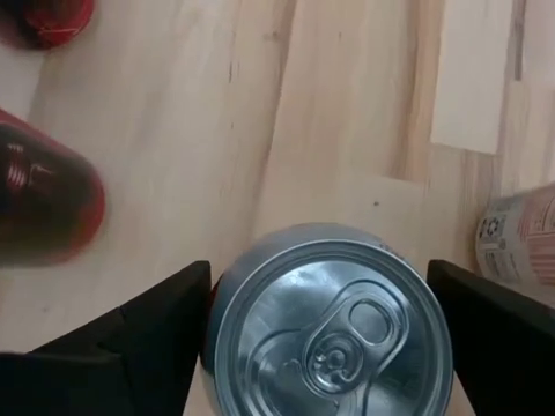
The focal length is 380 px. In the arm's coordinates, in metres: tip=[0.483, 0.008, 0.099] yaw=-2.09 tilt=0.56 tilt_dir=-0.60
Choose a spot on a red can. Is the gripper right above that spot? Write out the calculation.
Red can: at (12, 191)
Going straight down, the gripper lands at: (324, 274)
Gap right in the picture ≈ -0.104 m
Gap up in the picture ≈ 0.028 m
Picture right, in the arm's axes = (cos(yaw), sin(yaw)) = (cos(-2.09), sin(-2.09)) = (-0.496, -0.868)
Picture up, in the arm's axes = (-sin(yaw), cos(yaw)) = (0.868, -0.496)
Move = gap right × picture right + gap up × picture up = -0.104 × (-0.496, -0.868) + 0.028 × (0.868, -0.496) = (0.076, 0.076) m
New position = tip + move = (0.483, 0.008) + (0.076, 0.076) = (0.559, 0.084) m
Distance to move = √(0.076² + 0.076²) = 0.107 m
Lined up (within 0.02 m)? 0.107 ≥ 0.02, so no
